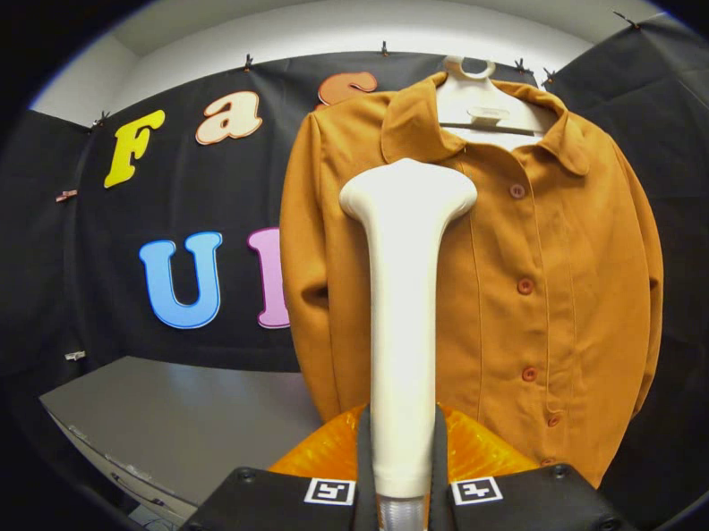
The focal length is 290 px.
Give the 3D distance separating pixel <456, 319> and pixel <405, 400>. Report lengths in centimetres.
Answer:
15.0 centimetres.
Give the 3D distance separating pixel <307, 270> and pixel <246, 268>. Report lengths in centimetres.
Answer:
60.2 centimetres.
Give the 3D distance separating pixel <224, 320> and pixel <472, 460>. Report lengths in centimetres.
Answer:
84.2 centimetres.
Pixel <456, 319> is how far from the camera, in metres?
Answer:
0.244 metres.
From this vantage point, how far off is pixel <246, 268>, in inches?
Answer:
31.4 inches.
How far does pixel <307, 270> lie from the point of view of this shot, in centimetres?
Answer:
25.9 centimetres.
